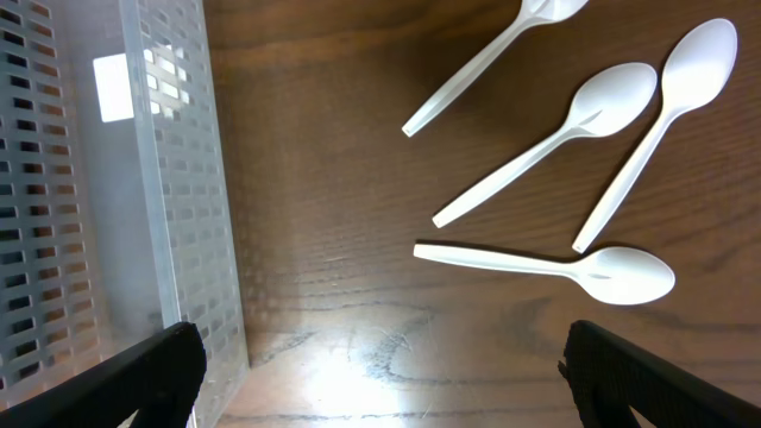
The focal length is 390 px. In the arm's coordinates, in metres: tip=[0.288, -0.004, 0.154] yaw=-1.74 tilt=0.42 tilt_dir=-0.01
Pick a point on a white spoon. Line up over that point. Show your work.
White spoon: pixel (624, 277)
Where the gripper would land: (396, 260)
Offset right in the picture ≈ 0.147 m
Offset up in the picture ≈ -0.008 m
Picture right, in the arm's axes = (cos(yaw), sin(yaw)) = (cos(-1.74), sin(-1.74)) = (-0.168, -0.986)
Picture up, in the arm's axes = (-sin(yaw), cos(yaw)) = (0.986, -0.168)
Move = offset right * picture right + offset up * picture up = 0.147 * (-0.168, -0.986) + (-0.008) * (0.986, -0.168) = (-0.033, -0.144) m
Goal = tip + move = (0.288, -0.004) + (-0.033, -0.144) = (0.255, -0.148) m
Length of the move = sqrt((-0.033)^2 + (-0.144)^2) = 0.148 m
Lined up already (within 0.02 m)? 0.148 >= 0.02, so no
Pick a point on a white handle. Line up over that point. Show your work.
White handle: pixel (620, 188)
Where the gripper would land: (396, 260)
Offset right in the picture ≈ 0.143 m
Offset up in the picture ≈ 0.049 m
Picture right, in the arm's axes = (cos(yaw), sin(yaw)) = (cos(-1.74), sin(-1.74)) = (-0.168, -0.986)
Picture up, in the arm's axes = (-sin(yaw), cos(yaw)) = (0.986, -0.168)
Move = offset right * picture right + offset up * picture up = 0.143 * (-0.168, -0.986) + 0.049 * (0.986, -0.168) = (0.024, -0.149) m
Goal = tip + move = (0.288, -0.004) + (0.024, -0.149) = (0.312, -0.153) m
Length of the move = sqrt(0.024^2 + (-0.149)^2) = 0.151 m
Lined up already (within 0.02 m)? 0.151 >= 0.02, so no
